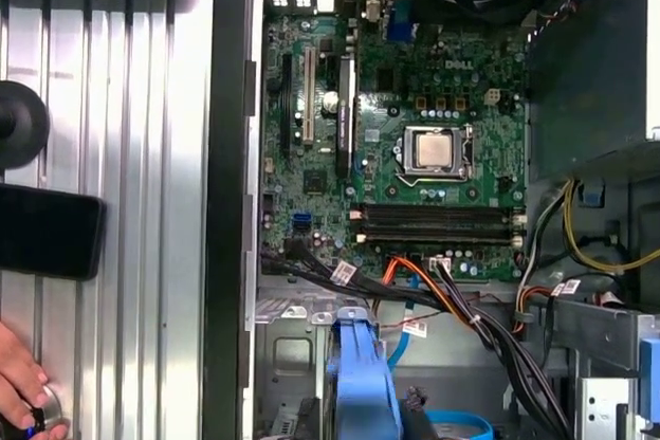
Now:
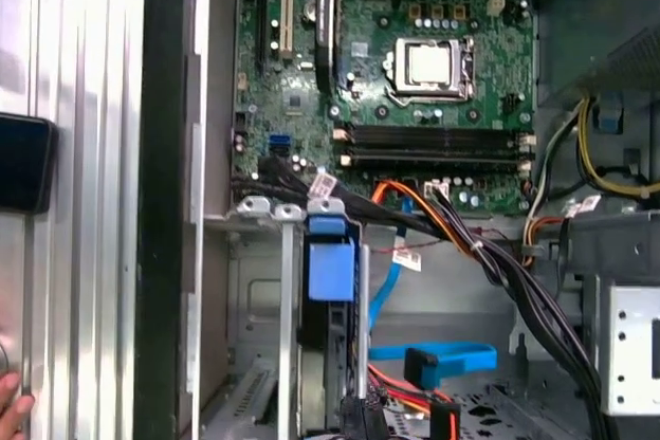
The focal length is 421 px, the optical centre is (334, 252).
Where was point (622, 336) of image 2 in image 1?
[591, 417]
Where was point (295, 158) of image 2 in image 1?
[316, 234]
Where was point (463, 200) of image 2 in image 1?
[464, 270]
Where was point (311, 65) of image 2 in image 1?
[330, 150]
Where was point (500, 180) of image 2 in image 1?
[496, 250]
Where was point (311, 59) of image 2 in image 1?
[330, 146]
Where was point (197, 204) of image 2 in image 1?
[249, 315]
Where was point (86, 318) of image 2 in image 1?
[129, 371]
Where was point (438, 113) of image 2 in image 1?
[441, 193]
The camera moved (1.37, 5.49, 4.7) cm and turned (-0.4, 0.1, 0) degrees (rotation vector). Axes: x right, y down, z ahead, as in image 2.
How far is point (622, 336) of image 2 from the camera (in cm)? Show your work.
Match in image 1: (591, 417)
Lens distortion: small
Without the rotation = (591, 417) rotated by (0.4, -0.1, 0) degrees = (589, 413)
Parallax in y = 413 - 336 = 77 px
Pixels from centre = 413 - 252 = 161 px
Depth = (focal length * move down - pixels from centre * move ahead) / parallax = (421 * 5.49 - 161 * 4.7) / 77 = (2311.29 - 756.7) / 77 = 1554.59 / 77 = 20.2 cm
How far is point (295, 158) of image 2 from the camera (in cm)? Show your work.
Match in image 1: (316, 234)
Lens distortion: small
Without the rotation = (316, 234) rotated by (0.4, -0.1, 0) degrees = (315, 231)
Parallax in y = 231 - 158 = 73 px
Pixels from centre = 231 - 252 = -21 px
Depth = (focal length * move down - pixels from centre * move ahead) / parallax = (421 * 5.49 - (-21) * 4.7) / 73 = (2311.29 - (-98.7)) / 73 = 2409.99 / 73 = 33.0 cm
